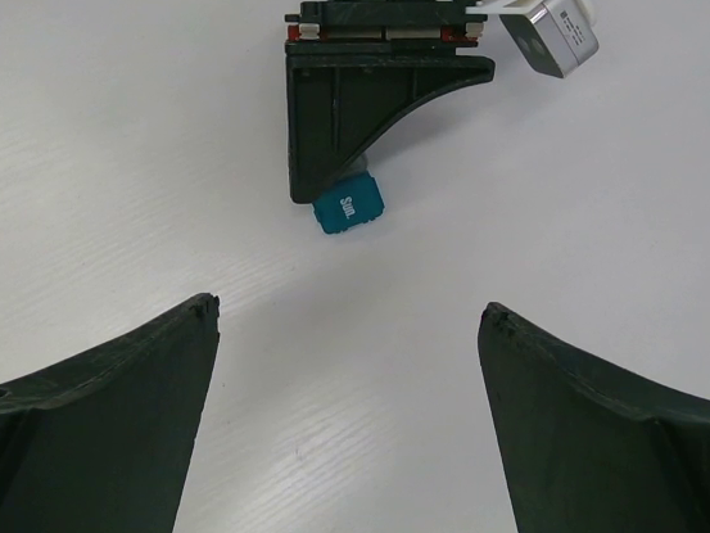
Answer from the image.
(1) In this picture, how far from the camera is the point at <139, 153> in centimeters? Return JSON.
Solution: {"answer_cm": 30.6}
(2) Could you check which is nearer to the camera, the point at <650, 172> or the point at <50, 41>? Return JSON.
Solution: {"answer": "point at <50, 41>"}
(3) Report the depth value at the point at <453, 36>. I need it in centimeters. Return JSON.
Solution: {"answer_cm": 23.8}
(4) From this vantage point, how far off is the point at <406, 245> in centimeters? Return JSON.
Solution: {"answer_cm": 33.0}
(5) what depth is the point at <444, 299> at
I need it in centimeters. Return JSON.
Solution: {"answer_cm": 33.1}
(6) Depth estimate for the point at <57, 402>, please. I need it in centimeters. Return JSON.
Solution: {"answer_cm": 7.4}
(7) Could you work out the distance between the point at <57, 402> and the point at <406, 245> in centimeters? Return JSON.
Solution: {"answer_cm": 26.9}
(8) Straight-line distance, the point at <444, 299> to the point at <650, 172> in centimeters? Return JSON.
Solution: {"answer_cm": 18.5}
